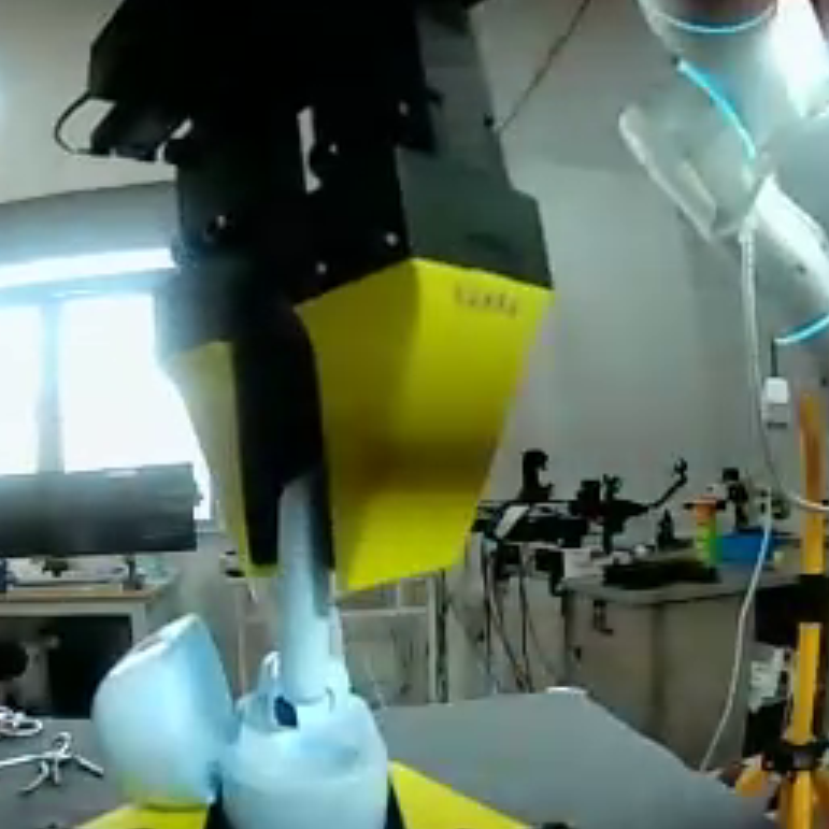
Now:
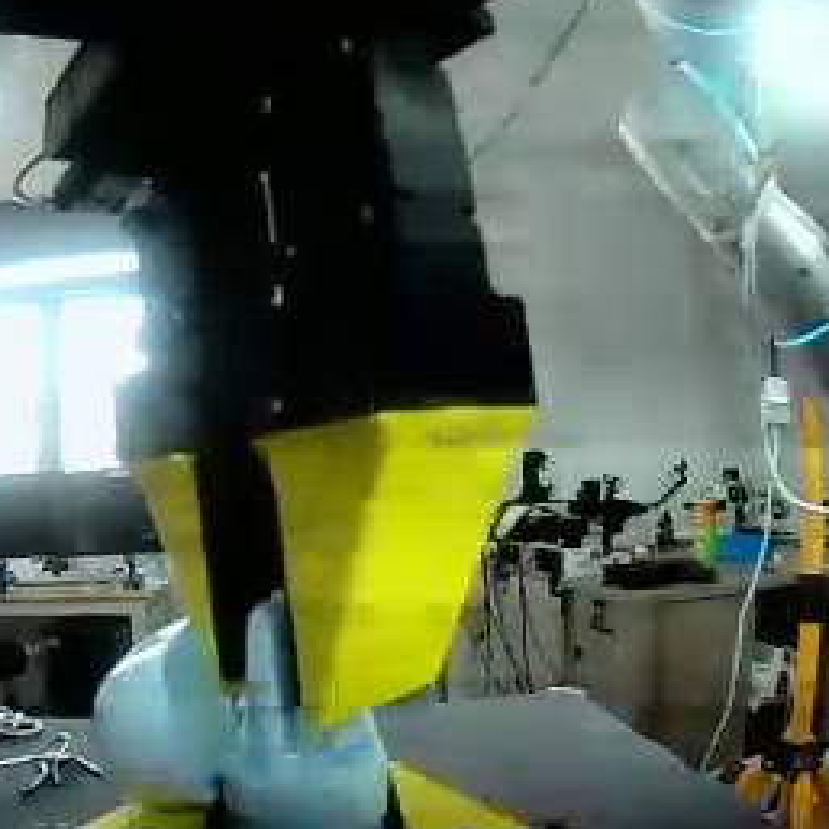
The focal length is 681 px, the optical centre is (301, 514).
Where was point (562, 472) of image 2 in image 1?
[562, 473]
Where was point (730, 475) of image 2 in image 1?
[730, 475]
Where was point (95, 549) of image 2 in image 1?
[94, 549]
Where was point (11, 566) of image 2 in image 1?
[11, 565]
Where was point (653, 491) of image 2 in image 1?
[653, 491]
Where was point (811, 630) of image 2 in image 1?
[810, 630]
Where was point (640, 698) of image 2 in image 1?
[640, 698]
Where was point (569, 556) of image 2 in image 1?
[569, 556]
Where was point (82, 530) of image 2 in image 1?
[82, 529]
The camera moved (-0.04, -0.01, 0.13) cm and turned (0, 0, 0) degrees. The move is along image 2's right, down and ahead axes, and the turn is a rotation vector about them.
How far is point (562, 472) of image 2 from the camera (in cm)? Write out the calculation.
Match in image 1: (562, 473)
Lens distortion: too large to triangulate
Depth by eye ≈ 280.3 cm
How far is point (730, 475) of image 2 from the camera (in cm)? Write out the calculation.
Match in image 1: (730, 475)
Lens distortion: too large to triangulate
Depth by eye ≈ 220.2 cm
